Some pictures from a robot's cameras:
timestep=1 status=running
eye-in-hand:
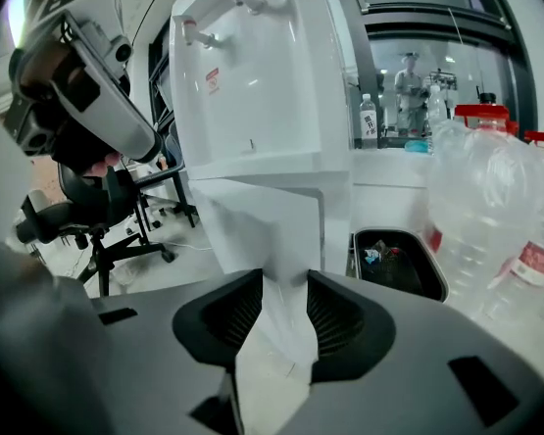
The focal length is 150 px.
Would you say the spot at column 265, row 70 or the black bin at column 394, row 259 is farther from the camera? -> the black bin at column 394, row 259
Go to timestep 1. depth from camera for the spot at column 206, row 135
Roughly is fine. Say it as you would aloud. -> twenty-four centimetres
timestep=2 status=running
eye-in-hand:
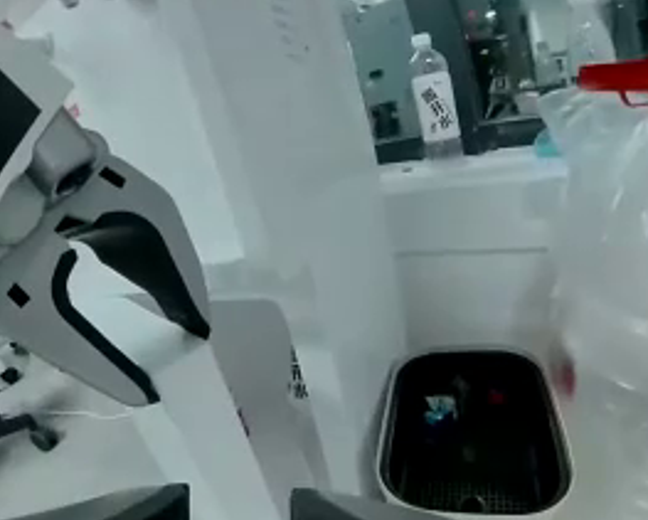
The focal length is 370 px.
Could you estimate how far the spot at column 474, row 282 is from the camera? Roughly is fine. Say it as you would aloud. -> fifty-four centimetres
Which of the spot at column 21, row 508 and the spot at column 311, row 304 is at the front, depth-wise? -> the spot at column 311, row 304
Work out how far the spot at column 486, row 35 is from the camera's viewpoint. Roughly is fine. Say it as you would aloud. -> seventy-five centimetres
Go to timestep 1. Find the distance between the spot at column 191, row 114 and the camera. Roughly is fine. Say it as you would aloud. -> twenty-two centimetres
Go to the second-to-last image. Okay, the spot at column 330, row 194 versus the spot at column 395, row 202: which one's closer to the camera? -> the spot at column 330, row 194
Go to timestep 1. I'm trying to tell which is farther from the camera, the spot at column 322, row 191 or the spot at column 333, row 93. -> the spot at column 322, row 191
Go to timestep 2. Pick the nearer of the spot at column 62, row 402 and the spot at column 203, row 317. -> the spot at column 203, row 317
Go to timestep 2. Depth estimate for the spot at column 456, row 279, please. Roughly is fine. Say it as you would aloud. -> fifty-five centimetres
